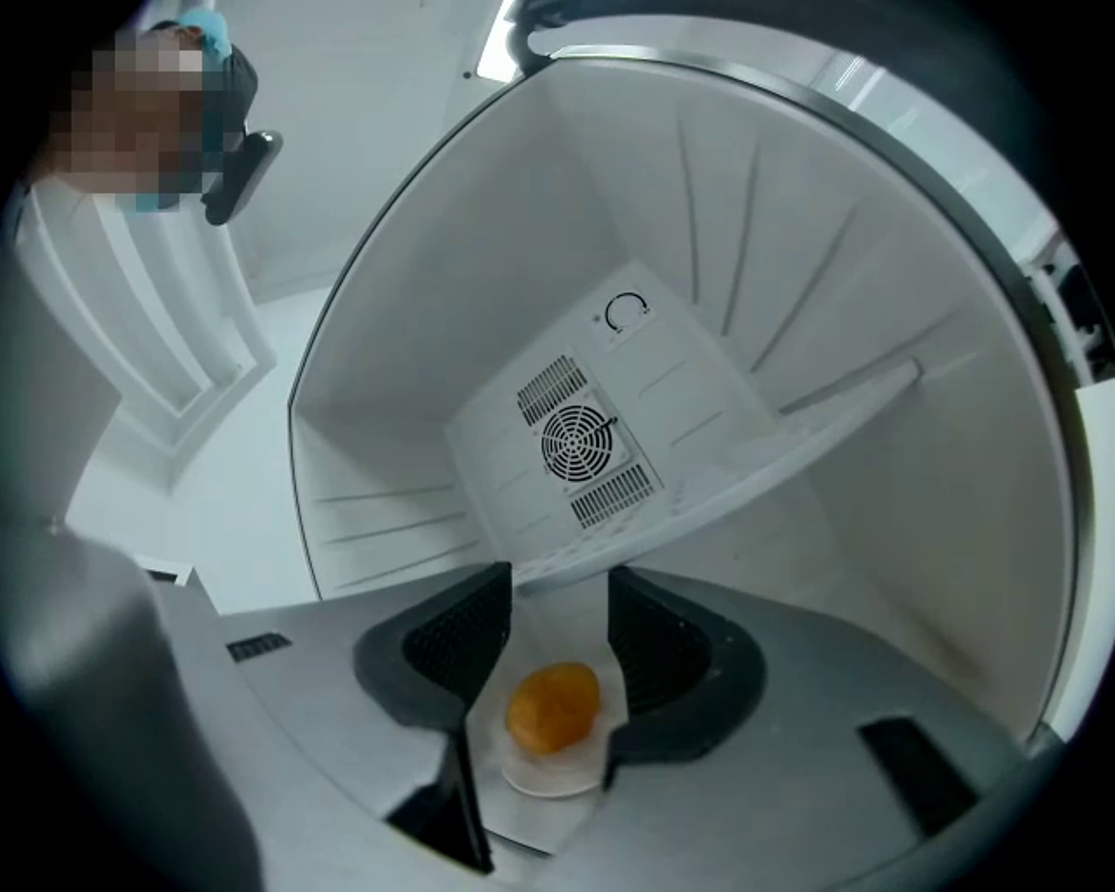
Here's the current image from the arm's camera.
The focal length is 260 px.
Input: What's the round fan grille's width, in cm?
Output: ~7.5 cm
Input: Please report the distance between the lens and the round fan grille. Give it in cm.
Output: ~26.6 cm
